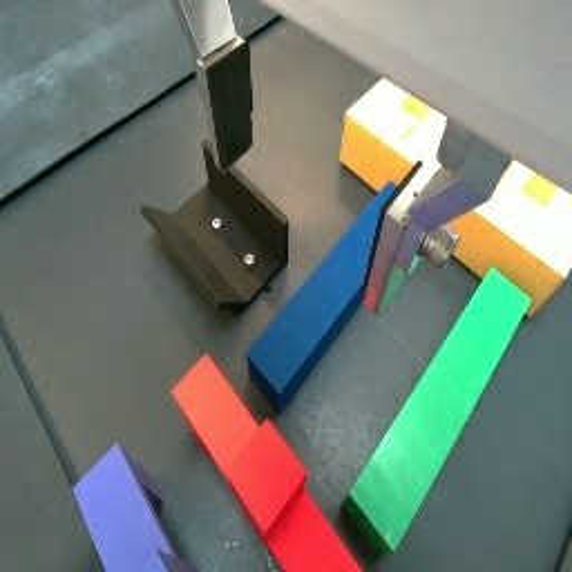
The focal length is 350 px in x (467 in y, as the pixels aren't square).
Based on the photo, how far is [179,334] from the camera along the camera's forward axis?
12.65 inches

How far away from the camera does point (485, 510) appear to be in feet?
0.85

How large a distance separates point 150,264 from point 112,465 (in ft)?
0.59

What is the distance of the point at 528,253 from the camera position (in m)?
0.29

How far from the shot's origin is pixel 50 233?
1.224 ft

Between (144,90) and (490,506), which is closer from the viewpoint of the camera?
(490,506)

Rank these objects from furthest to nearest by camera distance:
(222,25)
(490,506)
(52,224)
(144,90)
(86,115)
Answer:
1. (144,90)
2. (86,115)
3. (52,224)
4. (490,506)
5. (222,25)

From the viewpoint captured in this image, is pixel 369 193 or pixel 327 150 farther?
pixel 327 150

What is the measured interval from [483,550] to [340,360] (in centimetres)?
14.4

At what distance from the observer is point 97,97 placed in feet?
1.42

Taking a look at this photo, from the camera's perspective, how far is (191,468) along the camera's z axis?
0.893 feet

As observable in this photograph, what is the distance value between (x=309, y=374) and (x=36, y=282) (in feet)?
0.92

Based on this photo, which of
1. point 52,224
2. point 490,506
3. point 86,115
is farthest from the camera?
point 86,115

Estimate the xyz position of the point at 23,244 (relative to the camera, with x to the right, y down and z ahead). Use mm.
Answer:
(-272, -33, 367)

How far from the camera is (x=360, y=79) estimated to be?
48.8 cm

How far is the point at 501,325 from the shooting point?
11.10 inches

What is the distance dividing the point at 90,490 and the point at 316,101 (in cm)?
41.5

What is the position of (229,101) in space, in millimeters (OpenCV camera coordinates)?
(-23, -62, 156)

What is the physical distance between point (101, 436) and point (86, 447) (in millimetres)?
13

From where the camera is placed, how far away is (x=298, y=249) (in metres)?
0.36

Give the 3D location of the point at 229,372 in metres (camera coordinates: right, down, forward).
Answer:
(-0.044, 0.057, 0.306)

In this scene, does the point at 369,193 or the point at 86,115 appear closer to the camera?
the point at 369,193

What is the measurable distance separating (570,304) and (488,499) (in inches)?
7.01
